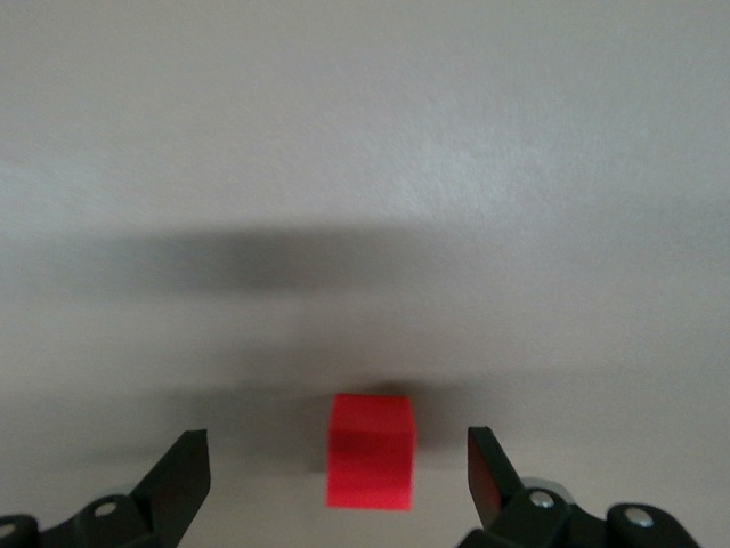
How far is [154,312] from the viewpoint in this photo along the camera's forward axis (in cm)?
20.1

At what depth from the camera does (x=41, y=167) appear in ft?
0.63

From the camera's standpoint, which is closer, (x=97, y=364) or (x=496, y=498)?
(x=496, y=498)

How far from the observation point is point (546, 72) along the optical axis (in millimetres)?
185

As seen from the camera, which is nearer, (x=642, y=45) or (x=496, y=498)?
(x=496, y=498)

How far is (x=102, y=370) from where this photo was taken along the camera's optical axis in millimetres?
205

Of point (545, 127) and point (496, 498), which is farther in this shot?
point (545, 127)

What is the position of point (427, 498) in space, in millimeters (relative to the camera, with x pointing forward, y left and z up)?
(213, -29, -108)

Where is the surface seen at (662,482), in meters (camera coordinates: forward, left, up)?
(0.211, -0.142, -0.099)

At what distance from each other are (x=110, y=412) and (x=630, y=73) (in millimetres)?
279

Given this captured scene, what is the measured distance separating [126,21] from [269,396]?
6.85 inches

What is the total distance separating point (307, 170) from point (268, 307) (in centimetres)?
6.3

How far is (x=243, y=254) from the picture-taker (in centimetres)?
19.7

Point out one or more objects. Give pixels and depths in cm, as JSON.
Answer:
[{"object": "red cube", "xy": [370, 449], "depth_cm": 17.3}]

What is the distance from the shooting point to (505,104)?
187mm

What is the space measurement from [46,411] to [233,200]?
0.14 metres

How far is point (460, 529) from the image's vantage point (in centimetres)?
21.5

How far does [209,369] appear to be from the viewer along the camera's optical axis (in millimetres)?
205
